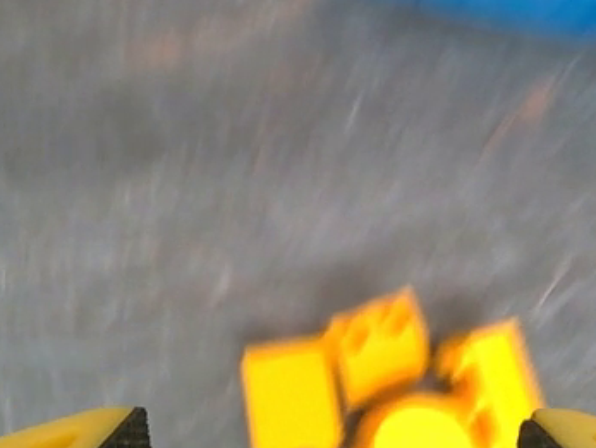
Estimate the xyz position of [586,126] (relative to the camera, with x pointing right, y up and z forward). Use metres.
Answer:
(0.129, 0.044, 0.294)

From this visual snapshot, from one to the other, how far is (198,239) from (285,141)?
0.054 metres

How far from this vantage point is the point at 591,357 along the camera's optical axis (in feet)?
0.908

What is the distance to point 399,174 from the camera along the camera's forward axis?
0.281 metres

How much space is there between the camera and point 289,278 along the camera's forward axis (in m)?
0.270

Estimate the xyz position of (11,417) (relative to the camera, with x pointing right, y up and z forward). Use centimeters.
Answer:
(-10.3, -7.0, 25.1)

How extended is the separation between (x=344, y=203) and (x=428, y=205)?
3.6cm

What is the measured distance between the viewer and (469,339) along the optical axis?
0.795 ft

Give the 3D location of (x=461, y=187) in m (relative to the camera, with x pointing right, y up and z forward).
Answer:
(0.069, 0.015, 0.283)

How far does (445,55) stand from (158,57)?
0.406 ft

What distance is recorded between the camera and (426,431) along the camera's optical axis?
234mm

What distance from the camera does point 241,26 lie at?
0.285m

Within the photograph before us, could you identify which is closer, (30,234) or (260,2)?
(30,234)

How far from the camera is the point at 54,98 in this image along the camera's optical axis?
0.272 m

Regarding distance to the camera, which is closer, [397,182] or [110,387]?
[110,387]

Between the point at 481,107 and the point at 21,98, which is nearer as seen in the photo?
the point at 21,98

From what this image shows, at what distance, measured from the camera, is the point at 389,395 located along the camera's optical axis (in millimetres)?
255

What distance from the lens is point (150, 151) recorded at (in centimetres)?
27.2

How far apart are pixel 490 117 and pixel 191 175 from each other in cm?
13.1

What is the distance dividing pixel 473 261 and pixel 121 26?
176 mm

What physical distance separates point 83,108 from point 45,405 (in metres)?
0.114
